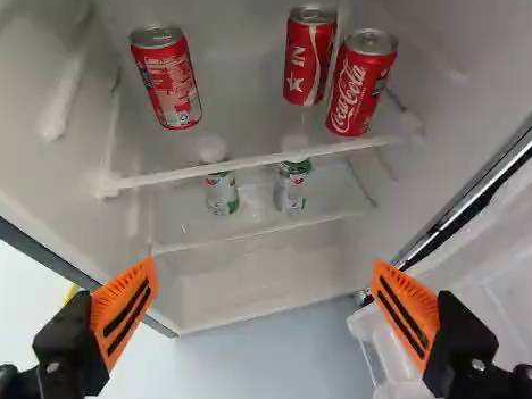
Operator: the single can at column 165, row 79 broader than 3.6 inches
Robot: No.
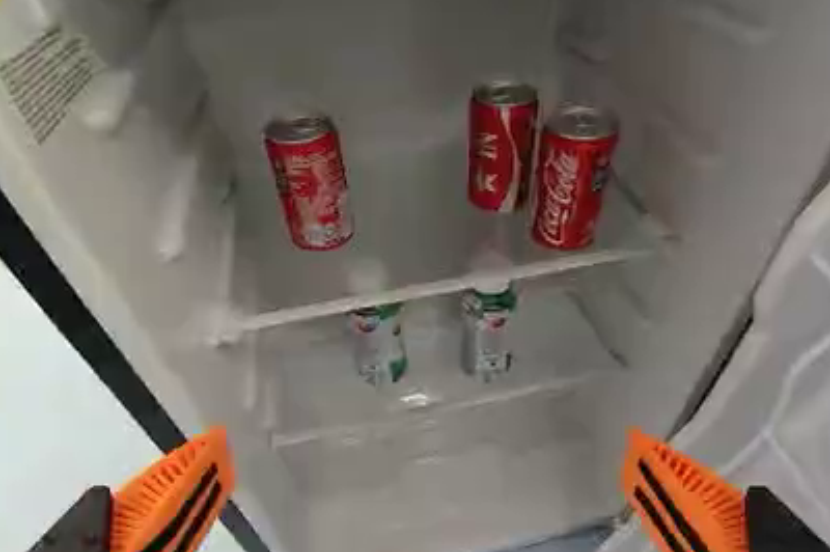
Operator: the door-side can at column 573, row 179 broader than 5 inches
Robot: No.
